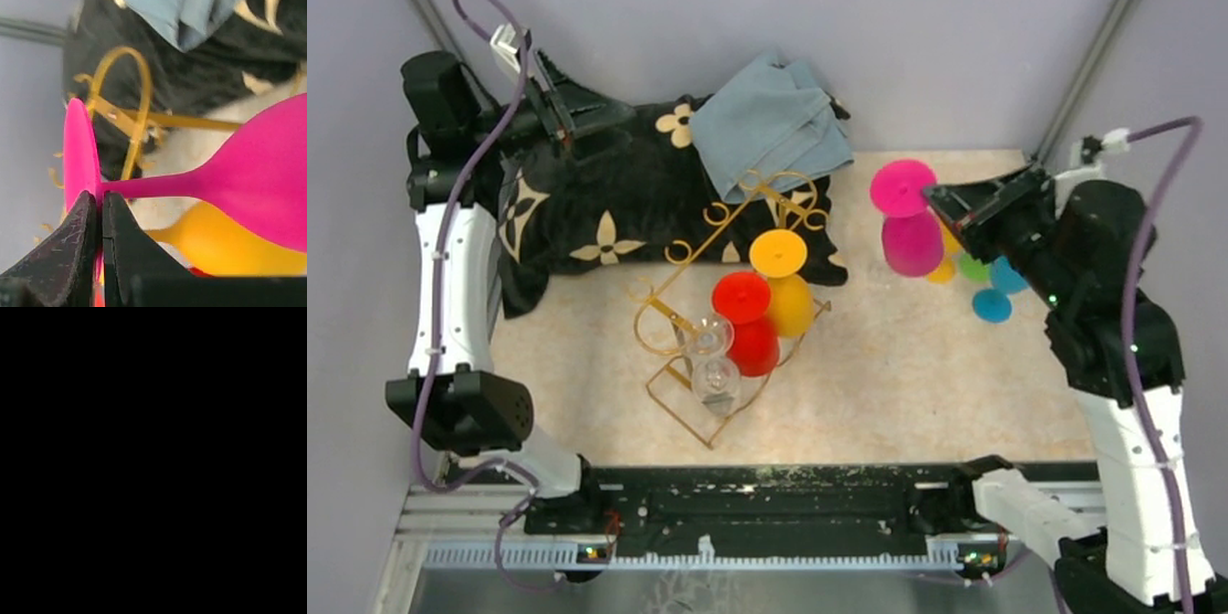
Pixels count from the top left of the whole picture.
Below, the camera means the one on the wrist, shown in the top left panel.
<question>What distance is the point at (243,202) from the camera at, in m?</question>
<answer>0.160 m</answer>
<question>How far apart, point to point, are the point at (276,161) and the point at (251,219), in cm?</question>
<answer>2.3 cm</answer>
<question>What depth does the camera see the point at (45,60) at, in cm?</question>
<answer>100.3 cm</answer>
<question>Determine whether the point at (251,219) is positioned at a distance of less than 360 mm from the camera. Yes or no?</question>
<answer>yes</answer>
